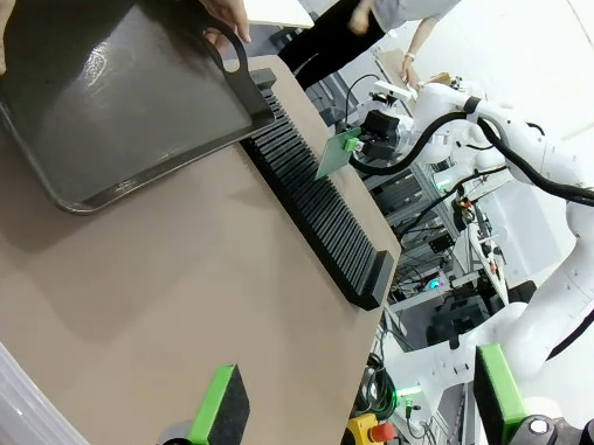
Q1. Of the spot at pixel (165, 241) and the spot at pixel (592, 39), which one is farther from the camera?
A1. the spot at pixel (592, 39)

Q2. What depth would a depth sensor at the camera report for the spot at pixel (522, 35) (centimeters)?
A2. 325.3 cm

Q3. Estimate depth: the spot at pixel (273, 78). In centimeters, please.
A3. 81.2 cm

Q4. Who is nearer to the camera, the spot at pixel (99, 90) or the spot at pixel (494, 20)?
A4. the spot at pixel (99, 90)

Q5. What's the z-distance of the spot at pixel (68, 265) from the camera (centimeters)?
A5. 36.7 cm

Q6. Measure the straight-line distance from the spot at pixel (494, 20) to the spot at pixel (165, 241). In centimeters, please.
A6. 389.9 cm

